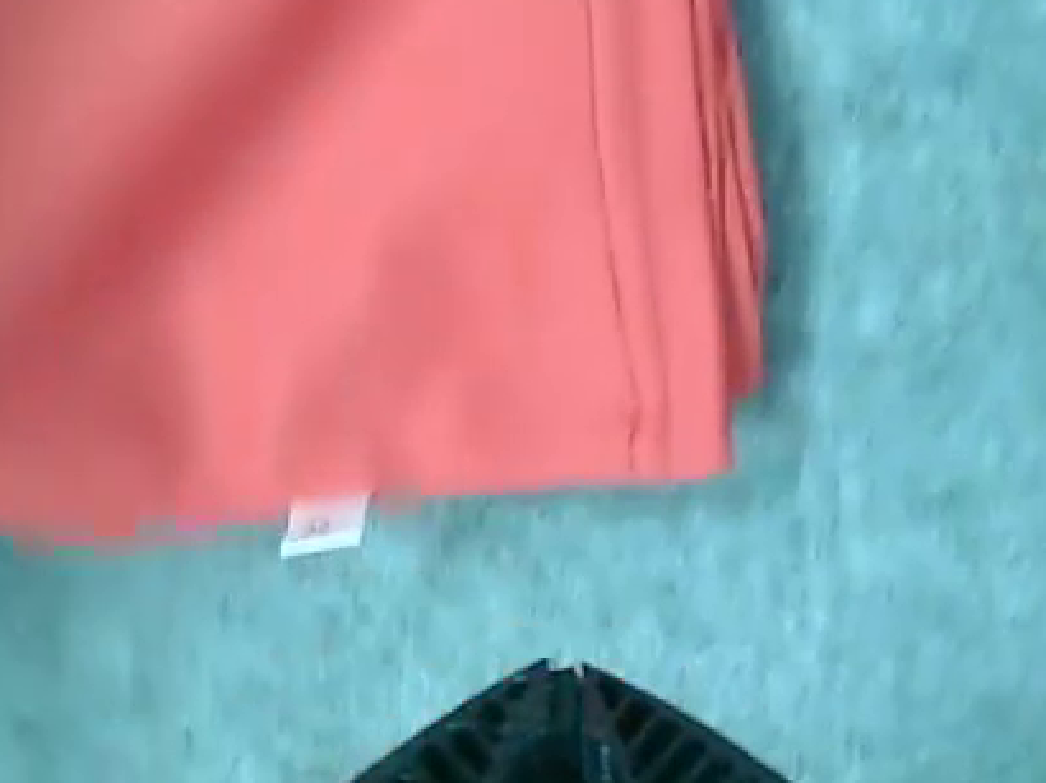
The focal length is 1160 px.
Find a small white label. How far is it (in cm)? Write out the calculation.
Position in the image: (320, 526)
Opposite edges: (284, 533), (363, 523)
Size in pixels = sqrt((363 - 284)^2 + (533 - 523)^2) = 80 px
Actual size ≈ 1.6 cm
Depth = focal length * actual size / size in pixels = 1160 * 1.6 / 80 = 23.2 cm
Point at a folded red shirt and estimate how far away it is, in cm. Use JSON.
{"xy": [284, 202], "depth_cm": 21.3}
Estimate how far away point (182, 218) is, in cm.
21.4
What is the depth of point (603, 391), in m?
0.219
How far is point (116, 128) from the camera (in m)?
0.206
